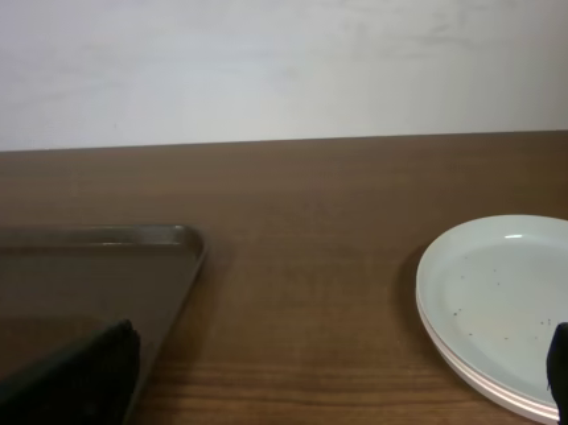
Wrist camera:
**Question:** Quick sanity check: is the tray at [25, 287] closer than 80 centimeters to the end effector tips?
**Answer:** Yes

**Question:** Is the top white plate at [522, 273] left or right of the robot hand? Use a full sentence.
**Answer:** The top white plate lies to the gripper's right.

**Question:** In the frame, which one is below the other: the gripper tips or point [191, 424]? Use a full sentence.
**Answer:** Point [191, 424] appears below the gripper tips in the frame.

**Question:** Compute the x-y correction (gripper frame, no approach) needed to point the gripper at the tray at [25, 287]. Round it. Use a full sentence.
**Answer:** The alignment correction needed for the tray at [25, 287] in the end effector's frame is 27 centimeters to the left and 16 centimeters down.

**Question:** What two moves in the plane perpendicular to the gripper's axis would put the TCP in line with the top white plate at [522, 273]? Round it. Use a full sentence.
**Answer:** The in-plane displacement from the gripper axis to the top white plate at [522, 273] amounts to 14 centimeters to the right and 14 centimeters down.

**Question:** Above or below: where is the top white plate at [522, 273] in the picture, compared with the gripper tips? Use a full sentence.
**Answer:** In the picture, the top white plate at [522, 273] is above the gripper tips.

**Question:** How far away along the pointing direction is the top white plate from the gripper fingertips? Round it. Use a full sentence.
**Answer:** Ignoring sideways offset, the top white plate is ahead of the fingertips along the gripper's pointing direction by 21 centimeters.

